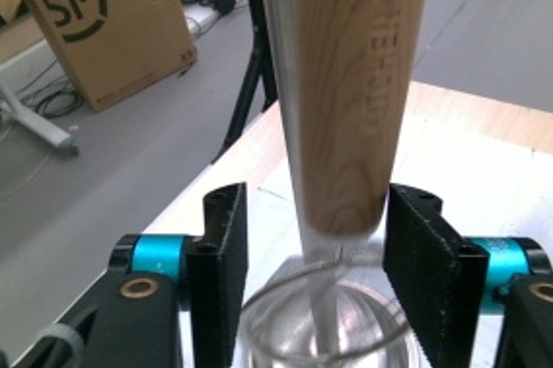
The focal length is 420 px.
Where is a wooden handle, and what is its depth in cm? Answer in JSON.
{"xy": [361, 0], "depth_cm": 7.3}
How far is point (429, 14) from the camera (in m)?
1.899
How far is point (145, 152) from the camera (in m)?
1.505
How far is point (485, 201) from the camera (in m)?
0.443
